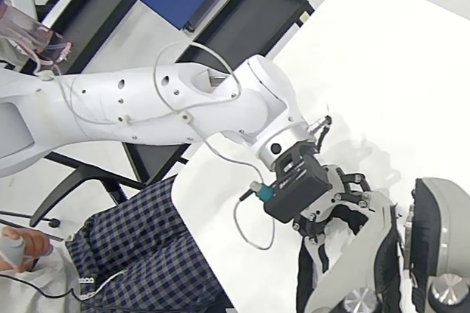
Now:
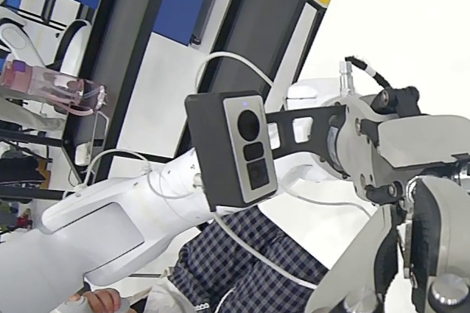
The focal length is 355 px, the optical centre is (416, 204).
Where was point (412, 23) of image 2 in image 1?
[353, 74]
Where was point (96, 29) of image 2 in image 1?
out of view
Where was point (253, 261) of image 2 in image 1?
[154, 249]
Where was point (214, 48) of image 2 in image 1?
[196, 39]
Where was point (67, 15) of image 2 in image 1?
out of view
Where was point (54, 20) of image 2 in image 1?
out of view
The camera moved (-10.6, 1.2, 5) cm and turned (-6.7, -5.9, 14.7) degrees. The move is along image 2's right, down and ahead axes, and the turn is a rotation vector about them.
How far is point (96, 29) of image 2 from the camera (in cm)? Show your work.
In image 1: out of view, so can't triangulate
Depth ≈ 94.3 cm
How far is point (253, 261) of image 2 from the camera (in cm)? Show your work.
In image 1: (154, 249)
Lens distortion: too large to triangulate
Depth ≈ 85.4 cm
